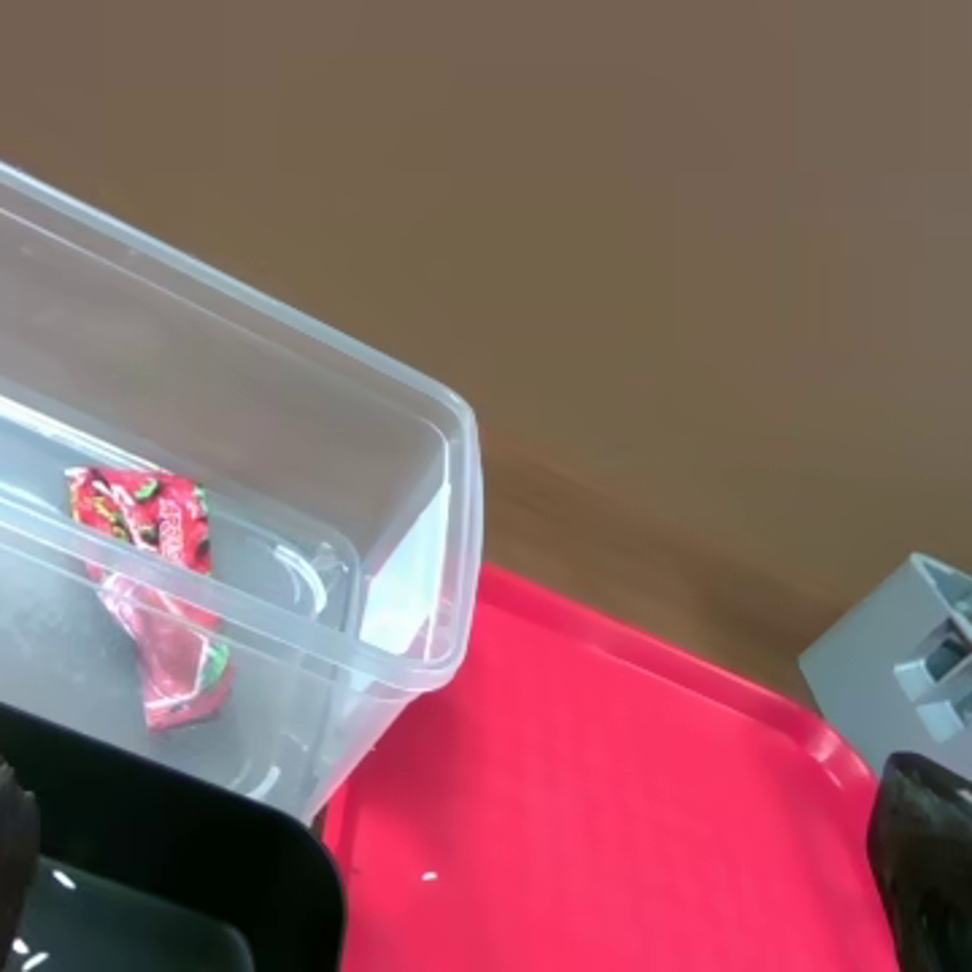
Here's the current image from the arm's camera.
How far up or down in the gripper frame must the TCP shift to be aligned with the black tray located at 209,892? Reply in plain English.
Answer: The vertical component of the black tray located at 209,892's offset from the gripper axis, in the wrist image, is 5.5 inches down.
remaining end effector advance to the black tray located at 209,892? Reply in plain English.
Answer: Only counting the approach direction, the black tray located at 209,892 is forward of the fingertip plane by 3.9 inches.
How should I move, left or right, to get my gripper in line with the black tray located at 209,892? Reply in plain English.
Answer: With respect to the fingers, the black tray located at 209,892 is located on the left.
